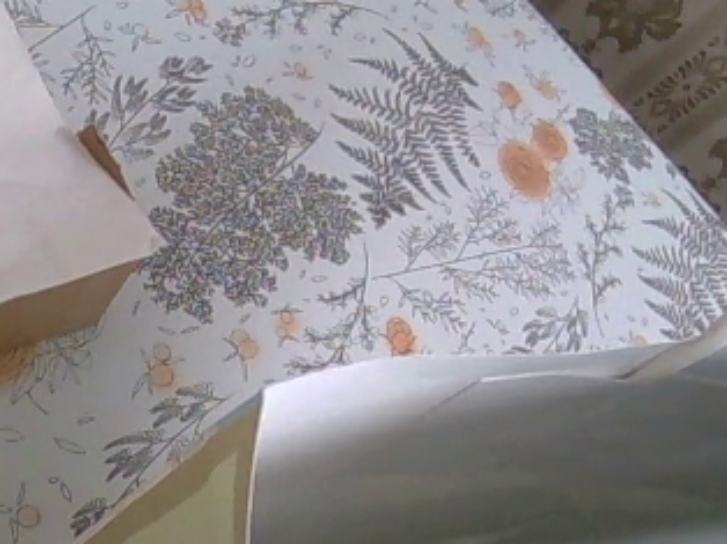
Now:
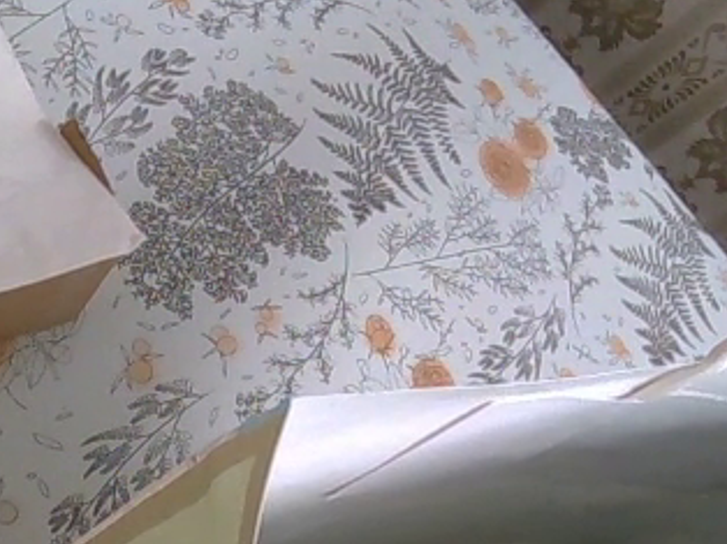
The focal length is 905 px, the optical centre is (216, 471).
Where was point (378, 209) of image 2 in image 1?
[397, 212]
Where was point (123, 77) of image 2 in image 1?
[141, 85]
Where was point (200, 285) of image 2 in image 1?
[220, 290]
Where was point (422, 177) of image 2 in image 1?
[441, 179]
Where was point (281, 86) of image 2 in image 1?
[298, 92]
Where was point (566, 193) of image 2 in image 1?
[586, 194]
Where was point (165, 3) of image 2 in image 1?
[182, 12]
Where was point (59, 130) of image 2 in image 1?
[78, 137]
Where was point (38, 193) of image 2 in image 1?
[57, 198]
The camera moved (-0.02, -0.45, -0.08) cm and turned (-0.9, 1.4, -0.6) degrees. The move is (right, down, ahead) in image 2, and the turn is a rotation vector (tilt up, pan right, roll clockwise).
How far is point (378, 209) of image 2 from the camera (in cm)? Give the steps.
Match in image 1: (397, 212)
Lens distortion: small
With the camera's turn undone = (397, 212) rotated by (0.9, -1.4, 0.6) degrees = (378, 200)
Parallax in y = 200 − 209 = -9 px, too small to triangulate
Depth ≈ 49.7 cm
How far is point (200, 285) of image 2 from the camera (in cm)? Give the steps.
Match in image 1: (220, 290)
Lens distortion: small
With the camera's turn undone = (220, 290) rotated by (0.9, -1.4, 0.6) degrees = (200, 275)
Parallax in y = 275 − 285 = -10 px
Pixels from centre = 275 − 471 = -196 px
Depth = (focal length × move down − pixels from centre × move ahead) ÷ parallax = (905 × (-0.45) − (-196) × (-0.08)) ÷ (-10) = (-407.25 − 15.68) ÷ (-10) = -422.93 ÷ (-10) = 42.3 cm
